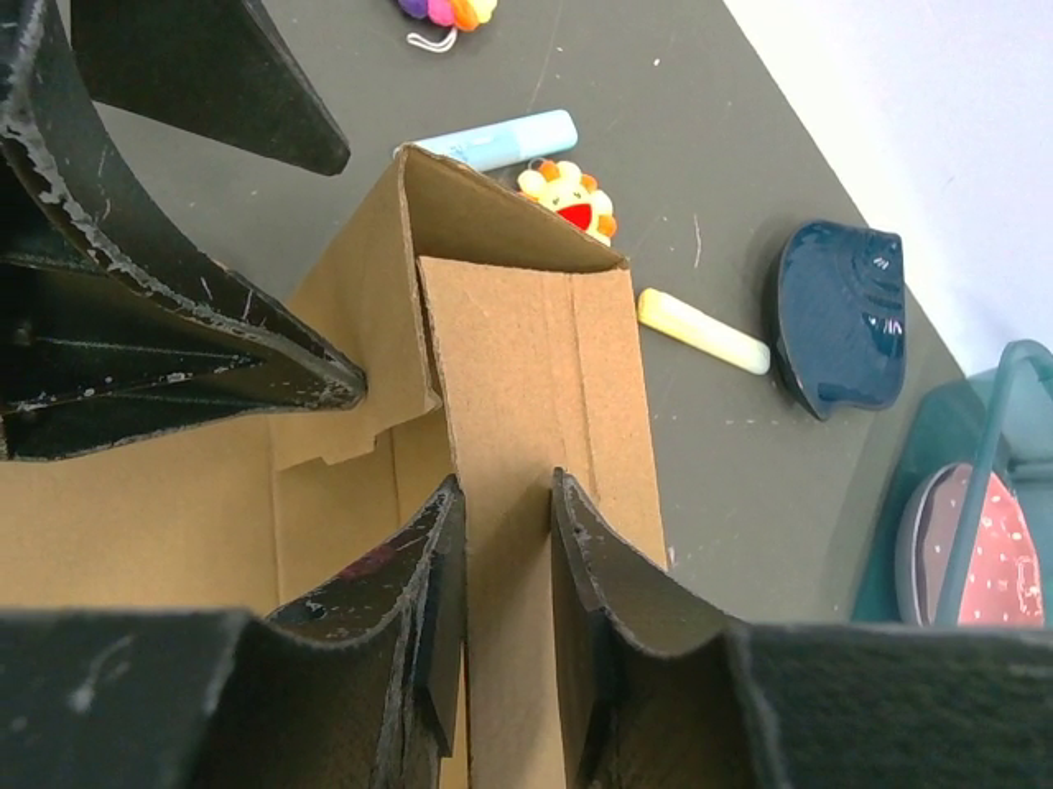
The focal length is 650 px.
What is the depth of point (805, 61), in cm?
54.0
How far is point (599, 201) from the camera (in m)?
0.39
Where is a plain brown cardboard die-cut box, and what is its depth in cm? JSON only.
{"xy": [454, 288], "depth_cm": 14.9}
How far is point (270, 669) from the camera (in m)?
0.03
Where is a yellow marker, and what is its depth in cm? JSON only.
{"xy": [660, 311], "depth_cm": 40.8}
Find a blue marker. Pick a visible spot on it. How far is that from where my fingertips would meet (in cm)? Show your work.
Where the fingertips would meet: pixel (510, 487), depth ≈ 14.9 cm
Blue marker: pixel (517, 140), depth ≈ 36.7 cm
Ahead = object depth - fingertip depth = 36.7 - 14.9 = 21.8 cm
Right of the fingertips ≈ -0.1 cm
Down from the fingertips ≈ -16.8 cm
Total distance = √(ahead² + right² + down²) = √(21.8² + (-0.1)² + (-16.8)²) = 27.5 cm
